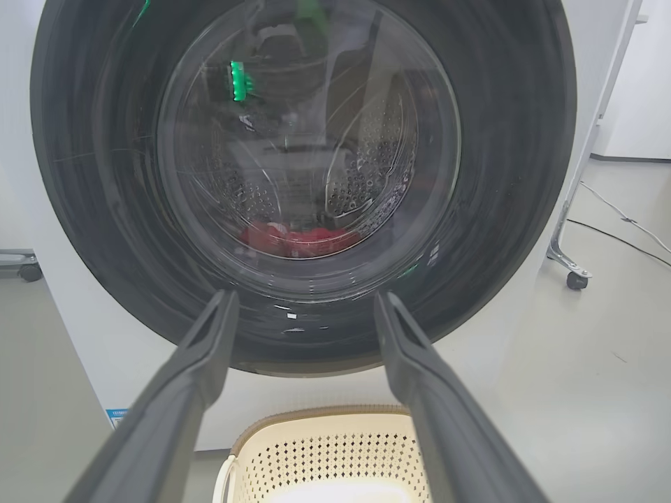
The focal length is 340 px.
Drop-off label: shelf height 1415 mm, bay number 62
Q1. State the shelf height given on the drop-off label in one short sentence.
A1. The shelf height is 1415 mm.

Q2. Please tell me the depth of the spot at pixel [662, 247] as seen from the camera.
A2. about 137.1 cm

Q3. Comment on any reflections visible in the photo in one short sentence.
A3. Shiny reflections, including a bright green one, show on the dark round door.

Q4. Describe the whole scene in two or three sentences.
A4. A white front-loading washing machine with a large, dark round door fills most of the view, and something red is visible through the glass. Two gray gripper fingers reach in from the bottom, with a cream perforated basket between them. The floor around the machine is pale, and a caster wheel and some cables can be seen on the right.

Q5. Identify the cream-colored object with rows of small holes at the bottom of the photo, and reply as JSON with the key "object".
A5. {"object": "basket"}

